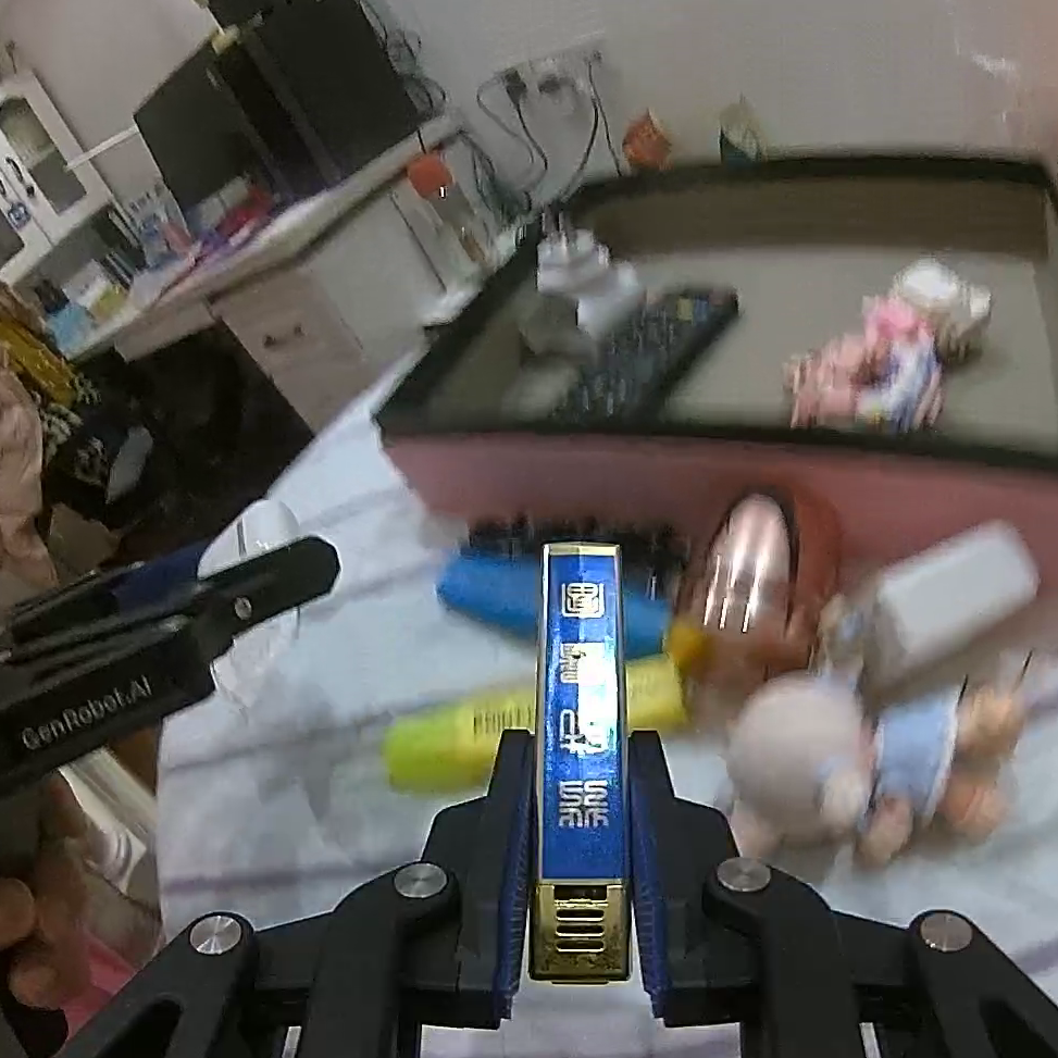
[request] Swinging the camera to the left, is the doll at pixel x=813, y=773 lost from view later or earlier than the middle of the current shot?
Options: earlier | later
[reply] earlier
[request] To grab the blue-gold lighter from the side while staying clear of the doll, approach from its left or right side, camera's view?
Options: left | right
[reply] left
